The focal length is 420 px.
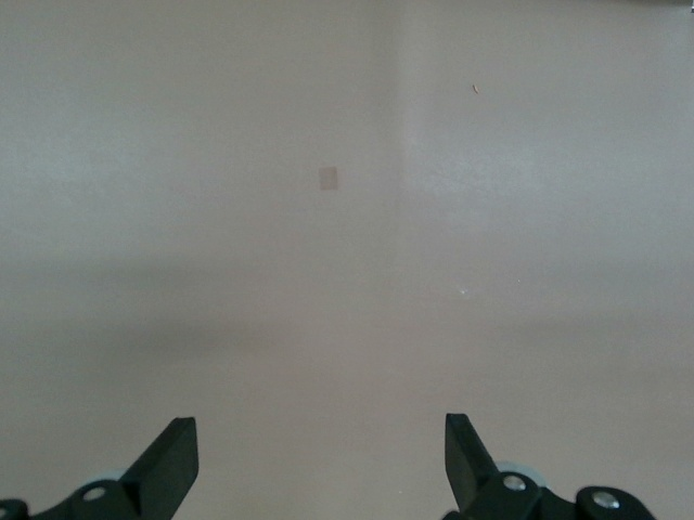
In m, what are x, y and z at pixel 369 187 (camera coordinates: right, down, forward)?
(0.025, -0.102, 0.561)

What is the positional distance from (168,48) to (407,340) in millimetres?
493

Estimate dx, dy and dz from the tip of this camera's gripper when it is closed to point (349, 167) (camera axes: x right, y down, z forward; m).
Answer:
(0.009, -0.191, 0.391)

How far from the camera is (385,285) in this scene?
582 mm

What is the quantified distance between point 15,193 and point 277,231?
1.092ft

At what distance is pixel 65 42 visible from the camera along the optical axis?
20.07 inches

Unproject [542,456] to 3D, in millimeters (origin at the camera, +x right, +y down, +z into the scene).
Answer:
(294, 293, 637)

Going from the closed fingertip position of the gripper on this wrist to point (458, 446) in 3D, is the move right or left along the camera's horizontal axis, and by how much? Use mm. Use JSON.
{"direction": "right", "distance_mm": 44}

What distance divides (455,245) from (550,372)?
24.2cm

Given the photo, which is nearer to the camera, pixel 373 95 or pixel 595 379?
pixel 373 95

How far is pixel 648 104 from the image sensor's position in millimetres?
571

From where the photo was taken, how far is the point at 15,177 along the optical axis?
1.730ft

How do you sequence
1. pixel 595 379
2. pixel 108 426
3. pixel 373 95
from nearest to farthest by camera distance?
pixel 373 95 < pixel 108 426 < pixel 595 379

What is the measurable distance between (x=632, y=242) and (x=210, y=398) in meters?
0.640

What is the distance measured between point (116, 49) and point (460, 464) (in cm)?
60.0

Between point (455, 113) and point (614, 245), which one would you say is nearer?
point (455, 113)

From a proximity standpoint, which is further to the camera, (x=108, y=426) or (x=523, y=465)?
(x=523, y=465)

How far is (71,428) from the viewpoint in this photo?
0.578 meters

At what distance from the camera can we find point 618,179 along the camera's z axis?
0.583 metres

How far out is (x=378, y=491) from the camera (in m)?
0.626

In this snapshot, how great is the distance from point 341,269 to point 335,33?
0.304 m

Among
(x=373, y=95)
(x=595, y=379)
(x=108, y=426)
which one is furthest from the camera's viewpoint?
(x=595, y=379)

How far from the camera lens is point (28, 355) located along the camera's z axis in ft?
1.838

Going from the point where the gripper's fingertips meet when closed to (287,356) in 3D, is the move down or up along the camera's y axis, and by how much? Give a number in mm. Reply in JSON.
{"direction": "down", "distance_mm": 67}

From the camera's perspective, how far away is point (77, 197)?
53.6cm

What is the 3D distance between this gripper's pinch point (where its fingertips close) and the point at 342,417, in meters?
0.469

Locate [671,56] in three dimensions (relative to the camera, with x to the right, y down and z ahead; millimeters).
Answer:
(434, -281, 564)
